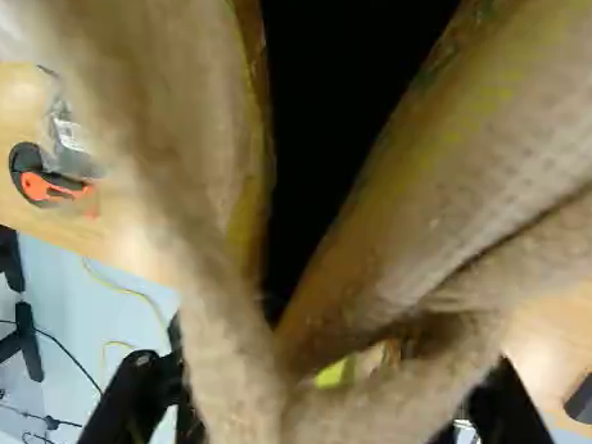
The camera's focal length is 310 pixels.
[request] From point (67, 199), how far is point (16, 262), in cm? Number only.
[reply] 149.9
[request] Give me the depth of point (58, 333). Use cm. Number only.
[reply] 160.6
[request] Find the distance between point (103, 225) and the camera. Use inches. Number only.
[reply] 16.6
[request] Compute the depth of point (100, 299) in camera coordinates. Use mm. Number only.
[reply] 1461
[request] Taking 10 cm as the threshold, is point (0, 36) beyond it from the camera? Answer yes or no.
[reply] Yes
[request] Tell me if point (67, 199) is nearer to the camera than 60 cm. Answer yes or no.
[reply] Yes
